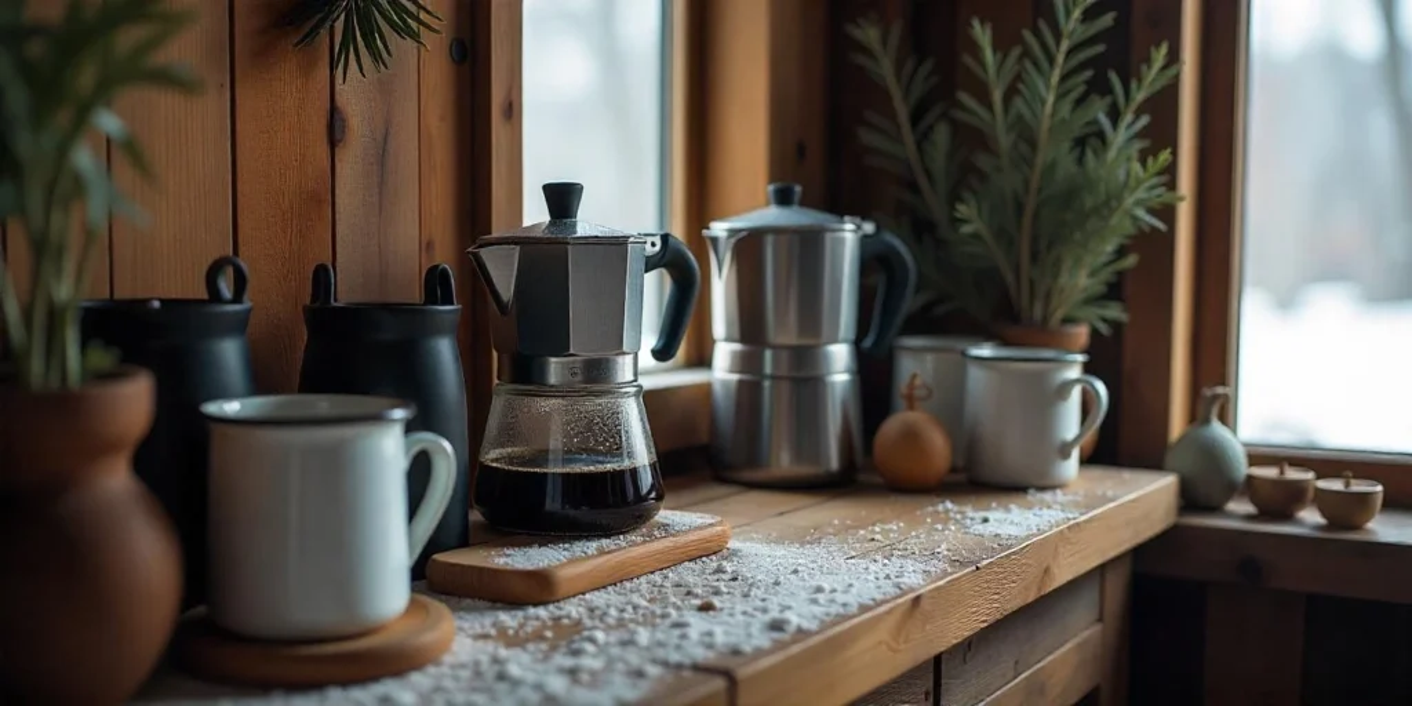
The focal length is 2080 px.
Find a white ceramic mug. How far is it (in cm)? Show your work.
Location: (316, 513)
Edges: (266, 637), (361, 397)
Span in pixels = √((361 − 266)² + (637 − 397)²) = 258 px
Real span ≈ 11.1 cm
Depth = focal length × real span / span in pixels = 2080 × 11.1 / 258 = 89.5 cm
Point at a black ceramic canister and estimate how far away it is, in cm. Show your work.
Location: (184, 385)
Edges: (184, 604), (213, 262)
Span in pixels = √((213 − 184)² + (604 − 262)²) = 343 px
Real span ≈ 15.4 cm
Depth = focal length × real span / span in pixels = 2080 × 15.4 / 343 = 93.4 cm
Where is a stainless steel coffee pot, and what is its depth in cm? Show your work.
Location: (796, 339)
Edges: (775, 486), (799, 186)
Span in pixels = √((799 − 775)² + (486 − 186)²) = 301 px
Real span ≈ 18.9 cm
Depth = focal length × real span / span in pixels = 2080 × 18.9 / 301 = 130.6 cm
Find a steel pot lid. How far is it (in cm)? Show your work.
Location: (564, 224)
Edges: (477, 241), (644, 236)
Span in pixels = √((644 − 477)² + (241 − 236)²) = 167 px
Real span ≈ 8.8 cm
Depth = focal length × real span / span in pixels = 2080 × 8.8 / 167 = 109.6 cm
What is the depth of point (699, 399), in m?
1.379
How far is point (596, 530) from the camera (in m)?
1.084
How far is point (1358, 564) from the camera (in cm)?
128.5
